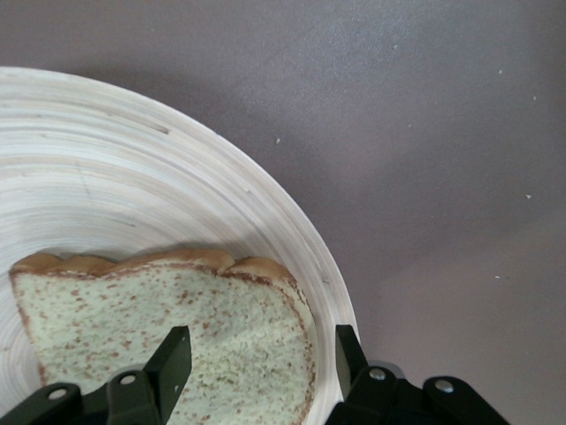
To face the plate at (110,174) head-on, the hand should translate seven centimetres left and eight centimetres up.
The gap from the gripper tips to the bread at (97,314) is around eight centimetres.
